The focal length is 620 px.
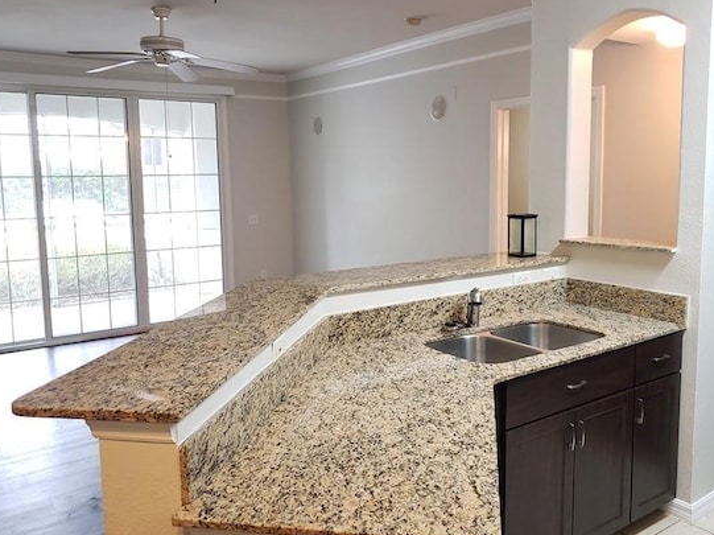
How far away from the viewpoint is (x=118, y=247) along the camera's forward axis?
6239 mm

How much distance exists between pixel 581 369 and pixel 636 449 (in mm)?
556

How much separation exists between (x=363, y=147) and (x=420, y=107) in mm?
880

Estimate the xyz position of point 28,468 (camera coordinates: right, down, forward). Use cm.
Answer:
(-180, 110, 349)

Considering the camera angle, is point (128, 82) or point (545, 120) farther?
point (128, 82)

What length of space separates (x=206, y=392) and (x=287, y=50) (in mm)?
4785

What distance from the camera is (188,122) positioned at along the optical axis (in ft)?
21.3

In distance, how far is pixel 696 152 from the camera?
246 centimetres

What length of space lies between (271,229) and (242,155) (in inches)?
35.2

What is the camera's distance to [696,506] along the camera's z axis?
269 cm

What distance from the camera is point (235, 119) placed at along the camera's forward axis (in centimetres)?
673

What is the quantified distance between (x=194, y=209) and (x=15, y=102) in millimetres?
1884

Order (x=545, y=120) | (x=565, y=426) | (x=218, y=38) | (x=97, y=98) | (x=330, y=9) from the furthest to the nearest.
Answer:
(x=97, y=98) → (x=218, y=38) → (x=330, y=9) → (x=545, y=120) → (x=565, y=426)

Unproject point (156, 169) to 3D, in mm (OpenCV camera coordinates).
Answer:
(-2041, -998, 6348)

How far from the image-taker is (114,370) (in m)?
1.42

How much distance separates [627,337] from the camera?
2.42 m

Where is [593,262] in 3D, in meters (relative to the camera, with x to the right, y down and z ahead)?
(1.15, -0.03, 2.95)

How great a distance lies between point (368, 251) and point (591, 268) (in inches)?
125

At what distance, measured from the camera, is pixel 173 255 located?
656 cm

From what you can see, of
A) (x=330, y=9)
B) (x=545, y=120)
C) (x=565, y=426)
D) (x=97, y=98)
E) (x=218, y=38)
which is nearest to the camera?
(x=565, y=426)

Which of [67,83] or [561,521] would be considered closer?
[561,521]

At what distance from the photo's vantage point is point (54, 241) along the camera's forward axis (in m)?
5.94

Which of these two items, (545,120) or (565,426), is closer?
(565,426)
